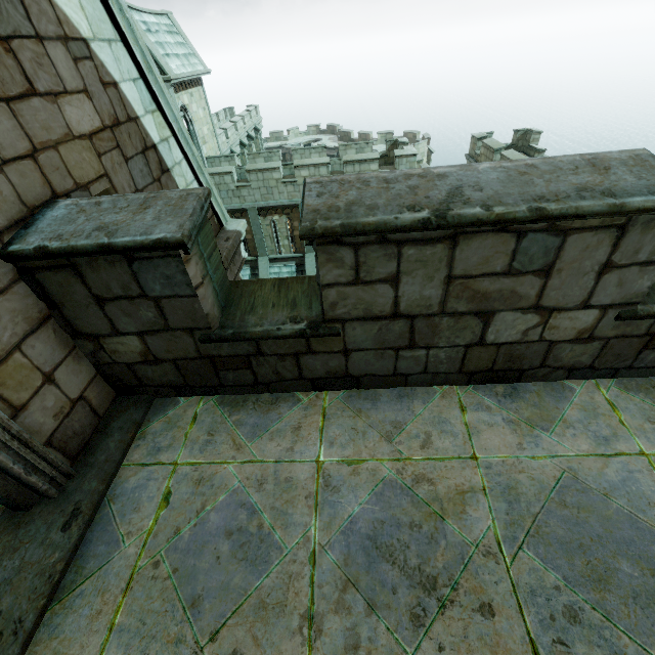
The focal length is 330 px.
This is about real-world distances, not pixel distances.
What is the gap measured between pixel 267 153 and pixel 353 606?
2363 centimetres

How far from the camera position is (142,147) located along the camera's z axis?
3852mm

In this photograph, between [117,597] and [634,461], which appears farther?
[634,461]

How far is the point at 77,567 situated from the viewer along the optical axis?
217 cm

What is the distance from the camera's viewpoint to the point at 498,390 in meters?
2.94

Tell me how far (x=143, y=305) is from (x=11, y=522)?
1822mm

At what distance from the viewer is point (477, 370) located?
2.88 meters

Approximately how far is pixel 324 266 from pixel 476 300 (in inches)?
44.9

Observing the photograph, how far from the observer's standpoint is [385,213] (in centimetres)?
205

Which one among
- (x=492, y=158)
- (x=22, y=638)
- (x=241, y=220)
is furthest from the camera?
(x=492, y=158)

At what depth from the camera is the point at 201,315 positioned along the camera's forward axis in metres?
2.54

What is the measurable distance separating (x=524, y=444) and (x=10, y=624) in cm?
355

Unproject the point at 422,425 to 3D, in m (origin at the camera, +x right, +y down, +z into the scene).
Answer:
(0.79, 0.82, 2.74)

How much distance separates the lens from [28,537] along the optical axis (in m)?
2.29

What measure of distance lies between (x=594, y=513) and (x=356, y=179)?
2.76 metres

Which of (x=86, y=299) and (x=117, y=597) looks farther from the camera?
(x=86, y=299)

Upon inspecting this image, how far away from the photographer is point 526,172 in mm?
2207

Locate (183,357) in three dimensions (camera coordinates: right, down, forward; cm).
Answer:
(-125, 26, 284)

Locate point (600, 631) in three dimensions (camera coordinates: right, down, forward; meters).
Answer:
(1.44, 1.61, 1.73)

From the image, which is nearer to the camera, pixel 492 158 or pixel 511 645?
pixel 511 645

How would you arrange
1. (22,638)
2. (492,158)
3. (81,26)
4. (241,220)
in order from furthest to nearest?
(492,158)
(241,220)
(81,26)
(22,638)

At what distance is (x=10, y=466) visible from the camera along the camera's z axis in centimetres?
218

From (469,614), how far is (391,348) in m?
1.71
